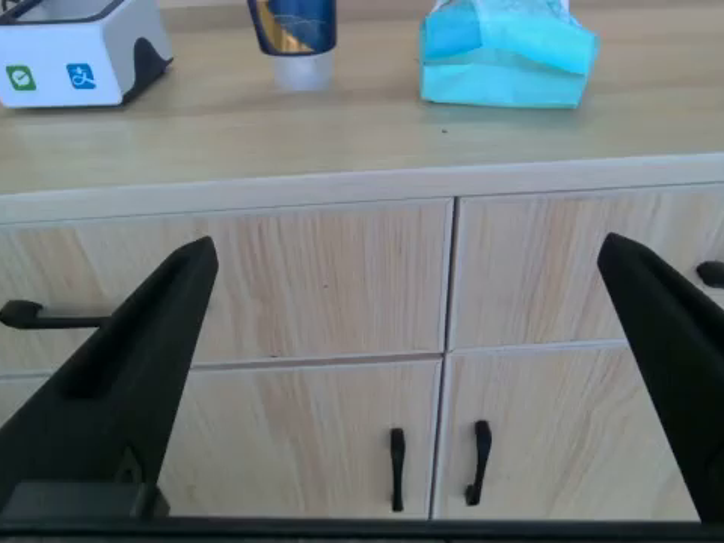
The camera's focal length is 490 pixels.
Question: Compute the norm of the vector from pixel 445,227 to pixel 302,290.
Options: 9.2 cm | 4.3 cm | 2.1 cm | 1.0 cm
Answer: 9.2 cm

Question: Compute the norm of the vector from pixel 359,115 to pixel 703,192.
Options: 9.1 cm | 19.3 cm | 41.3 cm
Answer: 19.3 cm

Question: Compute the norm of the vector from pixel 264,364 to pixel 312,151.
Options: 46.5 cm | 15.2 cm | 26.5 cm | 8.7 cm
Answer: 15.2 cm

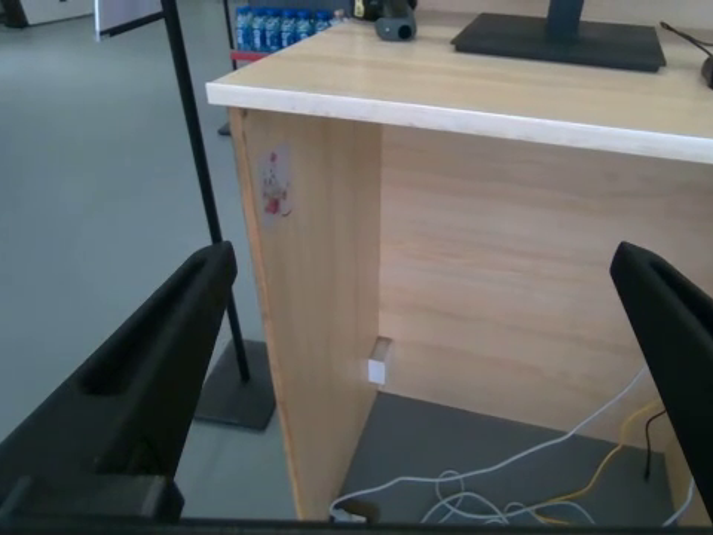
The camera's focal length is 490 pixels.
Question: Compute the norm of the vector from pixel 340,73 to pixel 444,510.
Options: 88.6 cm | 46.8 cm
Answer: 88.6 cm

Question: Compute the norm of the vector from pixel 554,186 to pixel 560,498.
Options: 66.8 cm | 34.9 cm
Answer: 66.8 cm

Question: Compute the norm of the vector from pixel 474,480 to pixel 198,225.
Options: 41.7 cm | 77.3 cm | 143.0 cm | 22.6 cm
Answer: 143.0 cm

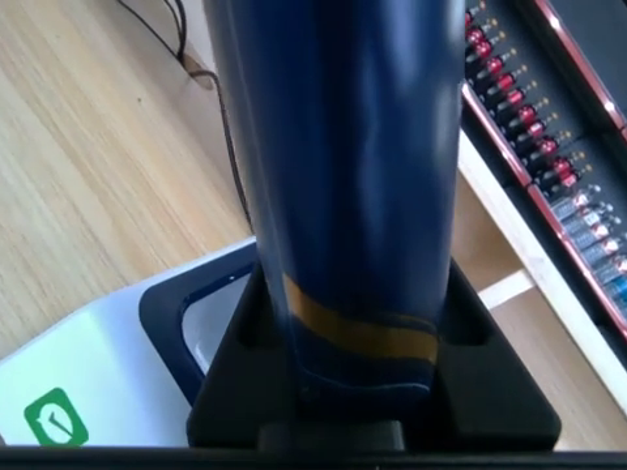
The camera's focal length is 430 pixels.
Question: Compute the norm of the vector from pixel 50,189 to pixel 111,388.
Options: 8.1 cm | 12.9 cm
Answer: 12.9 cm

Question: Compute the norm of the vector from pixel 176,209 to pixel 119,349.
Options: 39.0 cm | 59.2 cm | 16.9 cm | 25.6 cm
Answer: 16.9 cm

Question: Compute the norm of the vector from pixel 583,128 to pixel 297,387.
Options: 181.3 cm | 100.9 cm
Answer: 181.3 cm

